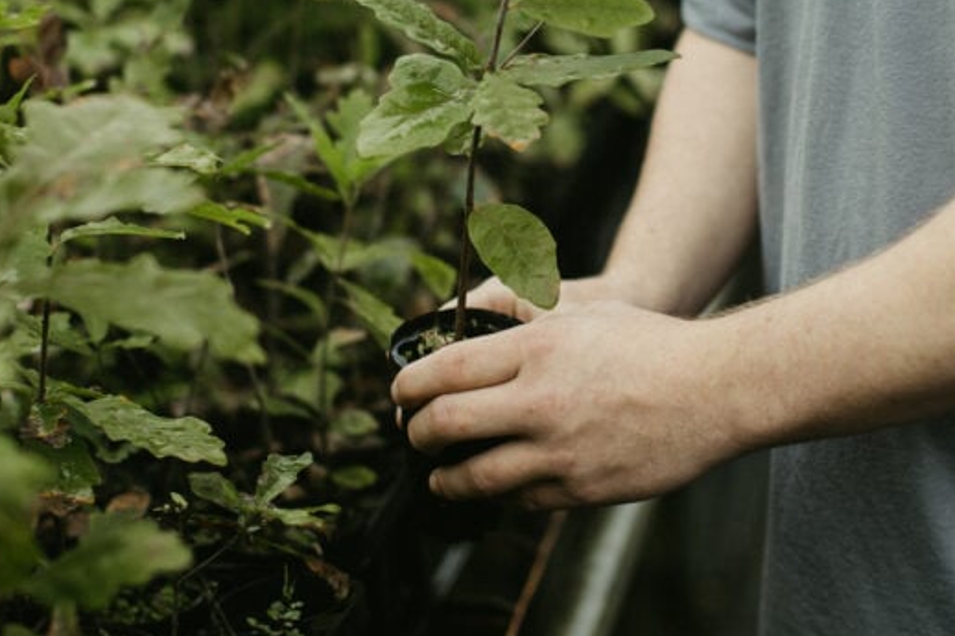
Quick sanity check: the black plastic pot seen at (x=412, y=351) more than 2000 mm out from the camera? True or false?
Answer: False.
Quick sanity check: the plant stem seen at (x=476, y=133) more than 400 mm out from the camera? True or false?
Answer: True.
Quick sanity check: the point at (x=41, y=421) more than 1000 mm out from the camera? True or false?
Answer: False.
